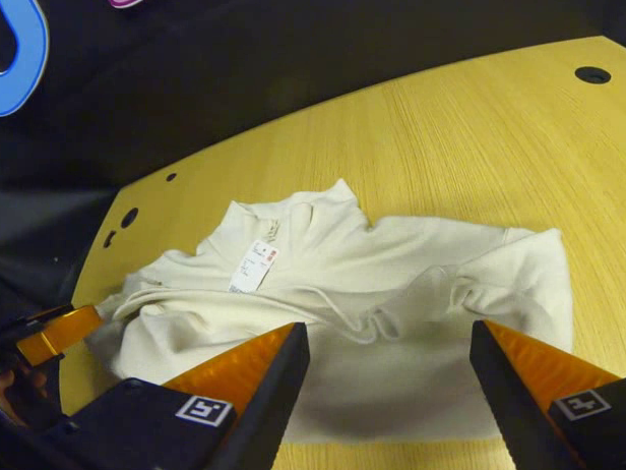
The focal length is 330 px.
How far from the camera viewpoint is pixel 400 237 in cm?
27.9

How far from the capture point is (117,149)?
56.3 centimetres

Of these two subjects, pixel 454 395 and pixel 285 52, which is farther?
pixel 285 52

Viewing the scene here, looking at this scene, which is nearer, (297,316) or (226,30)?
(297,316)

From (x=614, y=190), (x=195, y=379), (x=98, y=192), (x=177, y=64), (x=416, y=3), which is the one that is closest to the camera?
(x=195, y=379)

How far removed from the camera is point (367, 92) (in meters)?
0.49

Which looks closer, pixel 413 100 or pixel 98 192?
pixel 413 100

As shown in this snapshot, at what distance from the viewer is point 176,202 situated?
0.54m

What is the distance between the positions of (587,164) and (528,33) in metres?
0.33

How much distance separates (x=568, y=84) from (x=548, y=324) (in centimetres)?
37.3

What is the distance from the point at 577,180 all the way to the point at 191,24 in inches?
20.17

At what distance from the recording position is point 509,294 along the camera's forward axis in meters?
0.20

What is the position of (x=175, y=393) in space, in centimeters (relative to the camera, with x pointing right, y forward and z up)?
(-4.7, 8.7, -5.8)

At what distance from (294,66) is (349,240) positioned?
1.067ft

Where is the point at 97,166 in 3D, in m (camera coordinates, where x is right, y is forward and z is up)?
(-0.484, 0.586, 0.142)

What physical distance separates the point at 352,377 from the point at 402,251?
12.9 cm

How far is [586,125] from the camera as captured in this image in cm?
25.1

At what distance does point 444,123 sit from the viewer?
362 mm

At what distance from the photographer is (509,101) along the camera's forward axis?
1.081ft

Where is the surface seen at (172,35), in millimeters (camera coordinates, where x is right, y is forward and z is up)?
(-217, 345, 298)

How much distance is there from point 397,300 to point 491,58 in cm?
46.8

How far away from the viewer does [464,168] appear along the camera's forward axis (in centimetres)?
30.8

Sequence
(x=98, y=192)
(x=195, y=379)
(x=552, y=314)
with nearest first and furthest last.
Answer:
(x=195, y=379) < (x=552, y=314) < (x=98, y=192)
